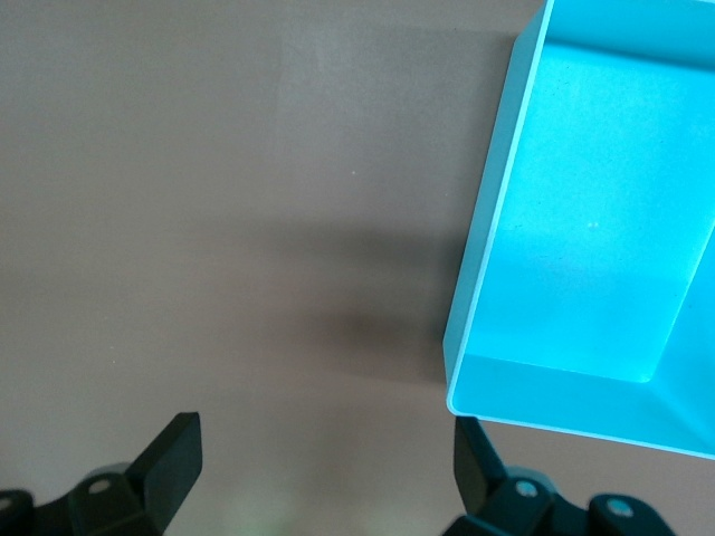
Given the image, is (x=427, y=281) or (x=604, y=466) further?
(x=604, y=466)

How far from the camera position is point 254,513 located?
519mm

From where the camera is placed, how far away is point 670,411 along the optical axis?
1.316ft

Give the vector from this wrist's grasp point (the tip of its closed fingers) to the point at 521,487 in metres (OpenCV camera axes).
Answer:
(0.050, -0.007, -0.059)

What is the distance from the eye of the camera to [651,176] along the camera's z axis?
389 mm

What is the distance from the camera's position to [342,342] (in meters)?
0.449

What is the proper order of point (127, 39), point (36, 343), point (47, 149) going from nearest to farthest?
point (127, 39)
point (47, 149)
point (36, 343)

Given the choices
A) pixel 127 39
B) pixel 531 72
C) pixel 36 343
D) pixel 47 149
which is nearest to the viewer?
pixel 531 72

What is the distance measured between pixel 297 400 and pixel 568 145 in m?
0.370

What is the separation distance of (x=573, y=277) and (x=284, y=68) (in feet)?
1.092

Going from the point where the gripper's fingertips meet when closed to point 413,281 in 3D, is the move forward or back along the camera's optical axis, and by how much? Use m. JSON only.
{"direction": "forward", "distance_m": 0.264}

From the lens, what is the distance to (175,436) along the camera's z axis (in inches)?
5.15

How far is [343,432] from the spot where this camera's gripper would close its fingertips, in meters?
0.339

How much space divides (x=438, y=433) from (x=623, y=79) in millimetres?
387

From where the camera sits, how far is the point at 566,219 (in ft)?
1.323

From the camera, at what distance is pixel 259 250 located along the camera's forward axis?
1.396 feet

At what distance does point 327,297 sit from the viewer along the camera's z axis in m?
0.436

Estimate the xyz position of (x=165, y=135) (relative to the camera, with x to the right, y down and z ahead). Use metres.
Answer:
(-0.180, -0.124, 0.398)

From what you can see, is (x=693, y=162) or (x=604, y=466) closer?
(x=693, y=162)

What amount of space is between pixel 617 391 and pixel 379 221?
0.946 ft

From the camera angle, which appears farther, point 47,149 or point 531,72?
point 47,149

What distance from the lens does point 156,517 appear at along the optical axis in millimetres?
117

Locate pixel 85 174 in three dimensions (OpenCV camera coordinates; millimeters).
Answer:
(-264, -91, 412)

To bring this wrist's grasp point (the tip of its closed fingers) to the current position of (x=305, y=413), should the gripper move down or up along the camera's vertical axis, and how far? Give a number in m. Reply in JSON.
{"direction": "down", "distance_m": 0.099}

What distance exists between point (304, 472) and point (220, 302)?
224 mm

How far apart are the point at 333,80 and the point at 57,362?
421 millimetres

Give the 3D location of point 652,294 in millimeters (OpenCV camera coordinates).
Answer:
(287, 24, 419)
